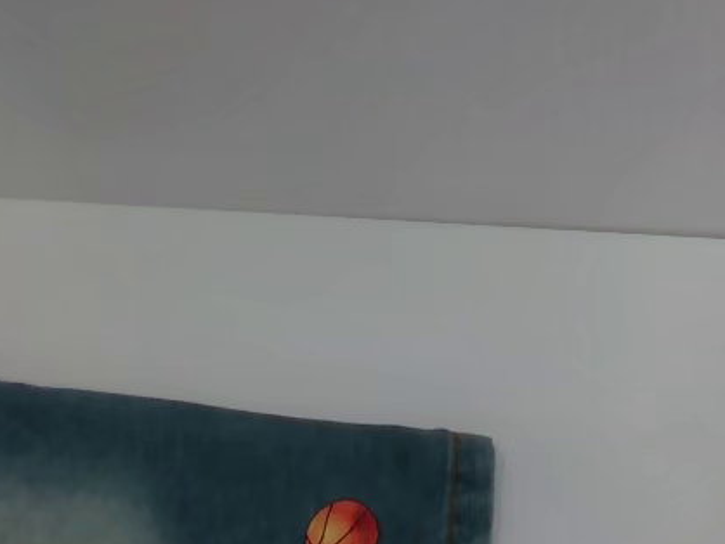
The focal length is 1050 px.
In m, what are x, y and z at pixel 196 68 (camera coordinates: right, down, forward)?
(-0.072, -0.090, 0.465)

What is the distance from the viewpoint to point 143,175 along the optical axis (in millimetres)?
528

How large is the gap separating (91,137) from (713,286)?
29.9 centimetres

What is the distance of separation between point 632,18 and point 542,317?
136 millimetres

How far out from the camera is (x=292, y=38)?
44.3cm

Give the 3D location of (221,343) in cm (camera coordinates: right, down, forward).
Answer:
(-6.2, 3.1, 46.9)

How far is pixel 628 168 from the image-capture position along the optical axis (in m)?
0.463

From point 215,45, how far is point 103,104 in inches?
2.83

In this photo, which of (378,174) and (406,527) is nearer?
(406,527)

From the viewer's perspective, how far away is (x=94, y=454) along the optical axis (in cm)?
42.2

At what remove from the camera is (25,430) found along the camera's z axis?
1.417 feet

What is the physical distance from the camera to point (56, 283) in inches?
20.03

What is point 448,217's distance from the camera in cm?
51.1

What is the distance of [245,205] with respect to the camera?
534mm

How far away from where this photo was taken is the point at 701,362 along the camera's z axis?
43.2 centimetres

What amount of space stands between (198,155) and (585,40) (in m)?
0.197

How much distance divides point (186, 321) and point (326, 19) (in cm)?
15.0

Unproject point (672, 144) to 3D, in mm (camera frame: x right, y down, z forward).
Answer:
(134, -55, 446)

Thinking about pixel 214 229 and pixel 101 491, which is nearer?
pixel 101 491

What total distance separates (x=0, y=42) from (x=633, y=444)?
1.047ft
